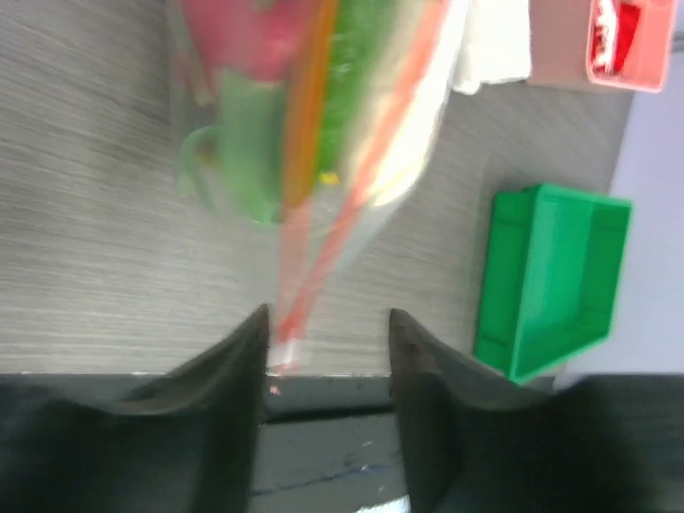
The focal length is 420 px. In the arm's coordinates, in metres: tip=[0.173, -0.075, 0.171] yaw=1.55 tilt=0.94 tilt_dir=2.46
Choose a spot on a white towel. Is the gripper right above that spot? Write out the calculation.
White towel: at (495, 56)
Spot straight below the gripper: (170, 249)
Offset right in the image ≈ 0.278 m
Offset up in the image ≈ 0.157 m
Image right, in the arm's axes = (cos(yaw), sin(yaw)) = (cos(1.55), sin(1.55)) = (0.021, 1.000)
Image up, in the arm's axes = (-sin(yaw), cos(yaw)) = (-1.000, 0.021)
Move = offset right · image right + offset up · image up = 0.278 · (0.021, 1.000) + 0.157 · (-1.000, 0.021) = (-0.151, 0.281) m
Target = tip + move = (0.173, -0.075) + (-0.151, 0.281) = (0.022, 0.206) m
Distance to move = √((-0.151)² + 0.281²) = 0.319 m
Lined up (within 0.02 m)? 0.319 ≥ 0.02, so no
